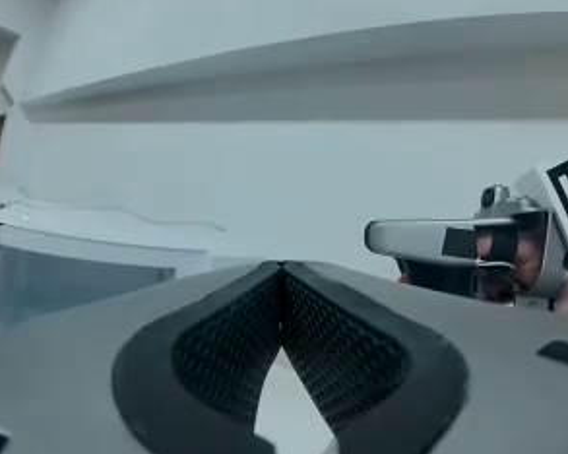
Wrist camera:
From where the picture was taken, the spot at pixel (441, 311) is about 8.3 centimeters away.
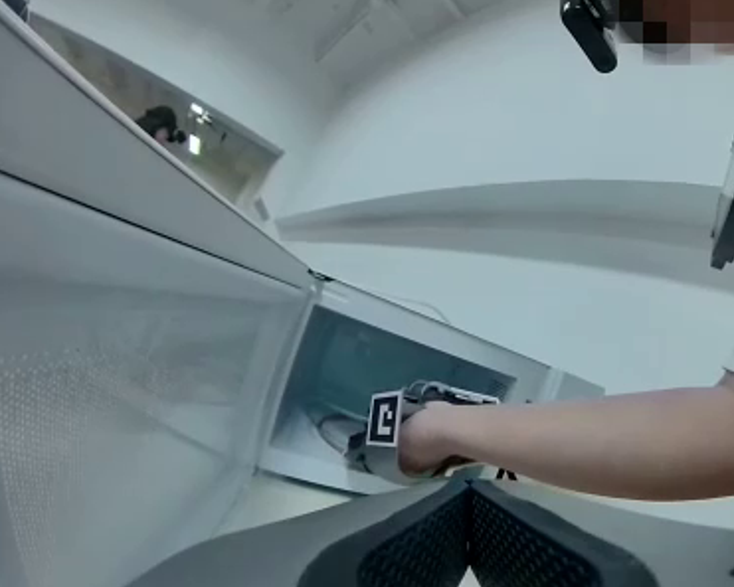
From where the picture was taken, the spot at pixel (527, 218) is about 84.1 centimeters away.
